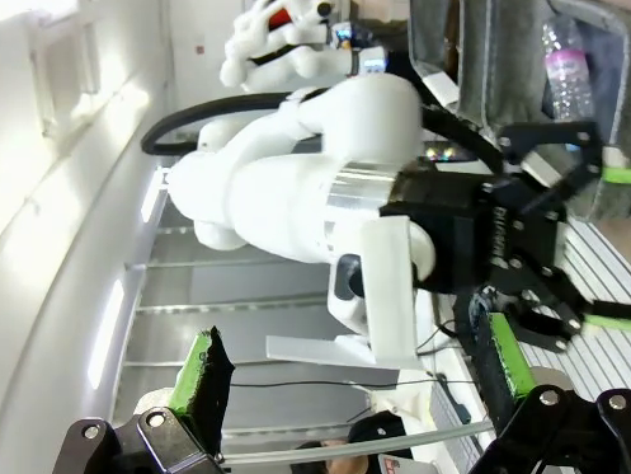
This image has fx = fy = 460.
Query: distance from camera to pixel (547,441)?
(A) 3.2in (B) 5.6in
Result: A
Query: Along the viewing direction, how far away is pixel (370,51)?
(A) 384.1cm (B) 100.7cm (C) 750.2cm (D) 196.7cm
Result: D
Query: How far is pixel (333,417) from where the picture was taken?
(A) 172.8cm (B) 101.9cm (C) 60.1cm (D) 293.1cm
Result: D
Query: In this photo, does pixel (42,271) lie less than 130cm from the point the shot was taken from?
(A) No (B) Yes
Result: A
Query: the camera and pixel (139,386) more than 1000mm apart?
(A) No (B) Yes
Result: B
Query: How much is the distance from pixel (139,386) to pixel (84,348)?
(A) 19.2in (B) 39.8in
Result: A
